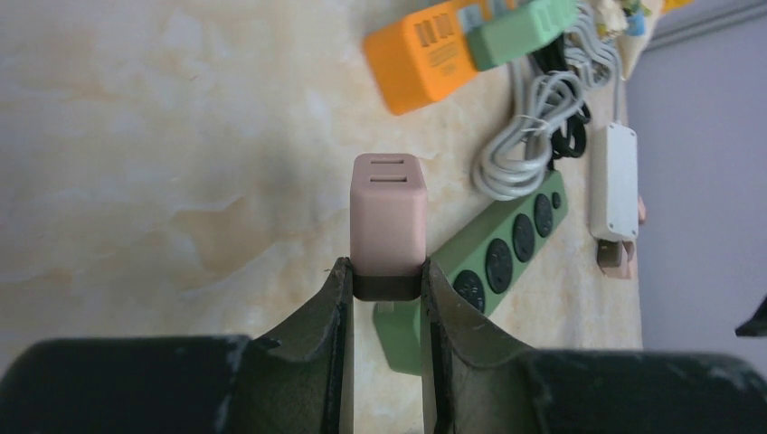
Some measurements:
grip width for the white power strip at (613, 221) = 0.057 m.
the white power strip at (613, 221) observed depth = 0.489 m.
